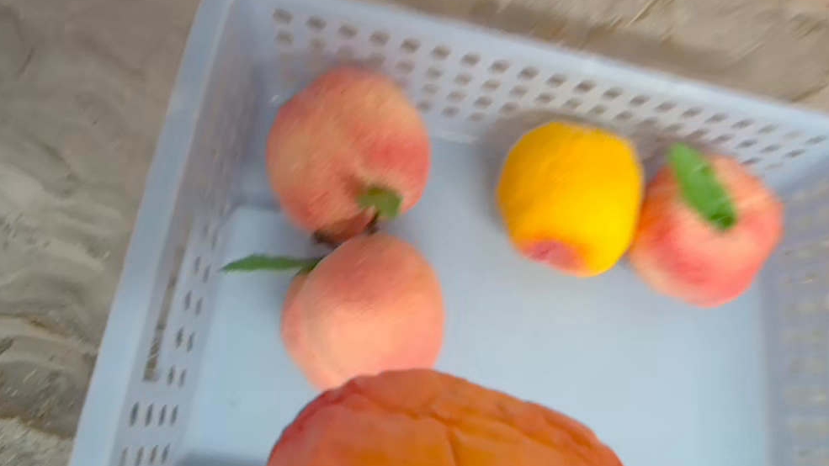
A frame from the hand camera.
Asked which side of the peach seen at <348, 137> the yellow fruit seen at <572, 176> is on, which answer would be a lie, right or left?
Left
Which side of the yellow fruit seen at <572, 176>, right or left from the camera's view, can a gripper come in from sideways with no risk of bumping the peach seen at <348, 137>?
Right
